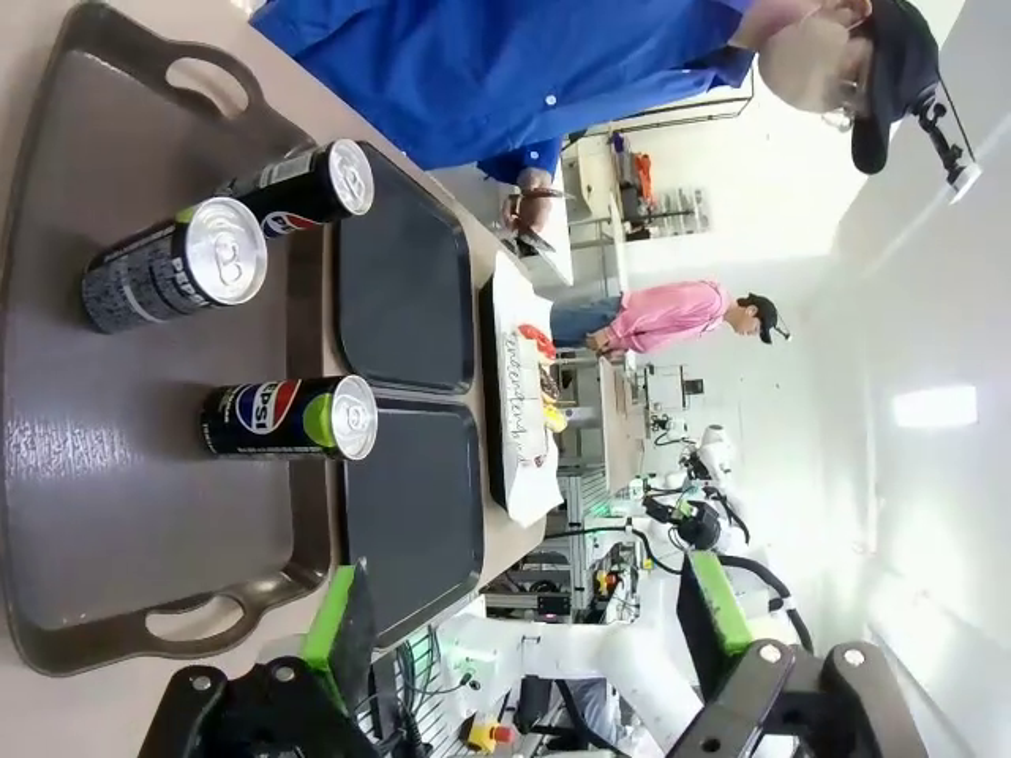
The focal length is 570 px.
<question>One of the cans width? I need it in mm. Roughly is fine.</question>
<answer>Best guess: 45 millimeters.</answer>
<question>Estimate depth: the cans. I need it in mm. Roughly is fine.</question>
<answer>The cans sit about 320 millimeters away.</answer>
